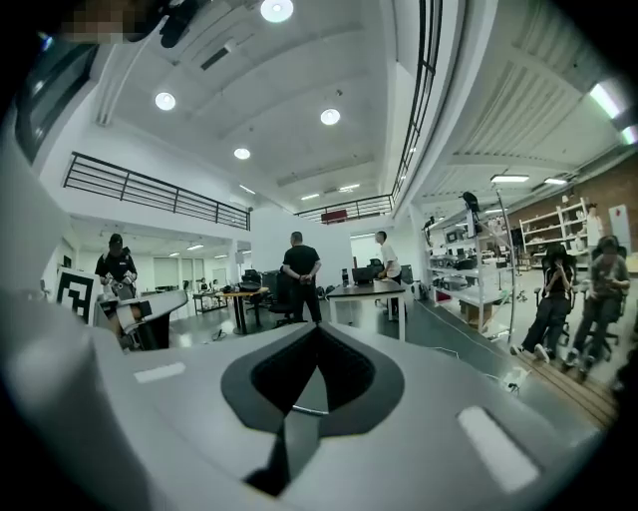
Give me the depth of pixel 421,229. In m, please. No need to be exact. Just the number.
3.12
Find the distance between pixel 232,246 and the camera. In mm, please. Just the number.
4928
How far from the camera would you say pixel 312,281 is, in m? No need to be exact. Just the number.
2.20
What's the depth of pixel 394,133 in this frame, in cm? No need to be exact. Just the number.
369
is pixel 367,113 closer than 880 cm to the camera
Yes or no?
yes
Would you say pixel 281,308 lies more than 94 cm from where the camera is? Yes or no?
yes
